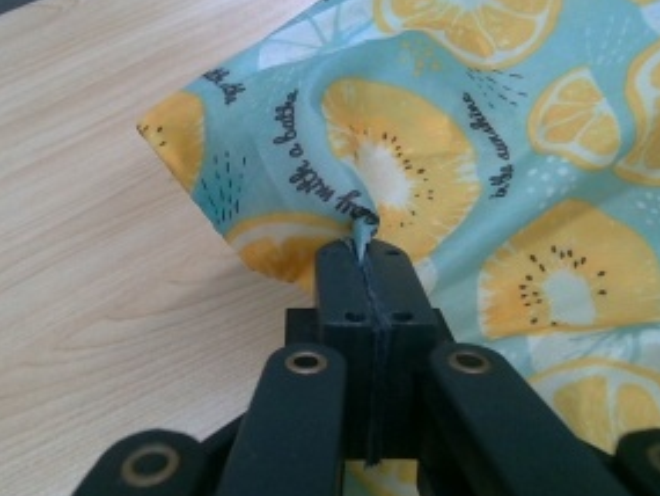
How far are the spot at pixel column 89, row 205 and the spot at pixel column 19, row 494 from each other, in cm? 12.7 centimeters
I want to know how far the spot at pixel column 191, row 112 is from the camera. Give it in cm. 12.5 centimeters
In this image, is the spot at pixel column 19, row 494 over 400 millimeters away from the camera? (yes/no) no
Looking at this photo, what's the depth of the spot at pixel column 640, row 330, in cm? 17.5 centimeters
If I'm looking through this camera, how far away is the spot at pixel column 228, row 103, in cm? 12.0 centimeters
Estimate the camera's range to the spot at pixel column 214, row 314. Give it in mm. 208 millimeters
